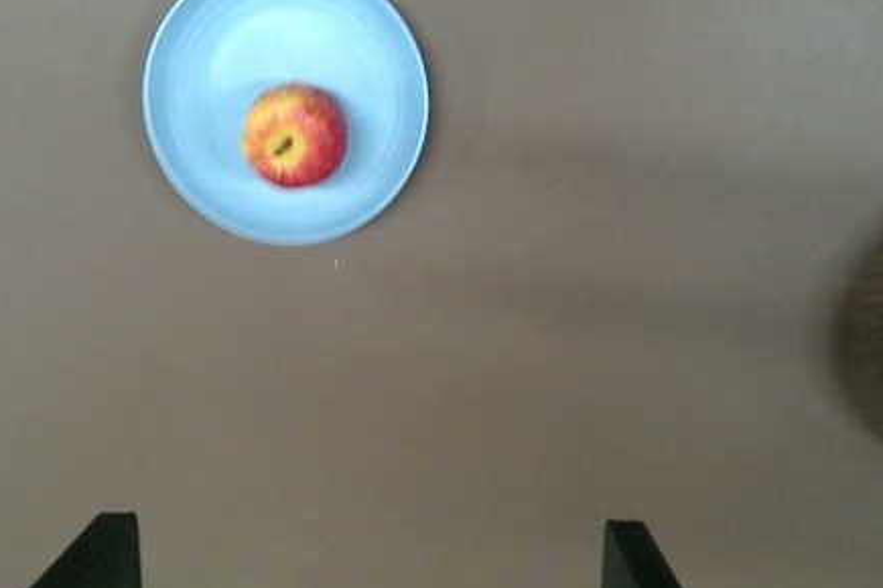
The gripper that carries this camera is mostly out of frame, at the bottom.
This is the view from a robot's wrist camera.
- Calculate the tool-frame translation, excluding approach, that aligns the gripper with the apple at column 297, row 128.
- 73 mm left, 122 mm up
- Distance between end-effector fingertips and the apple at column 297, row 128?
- 392 mm
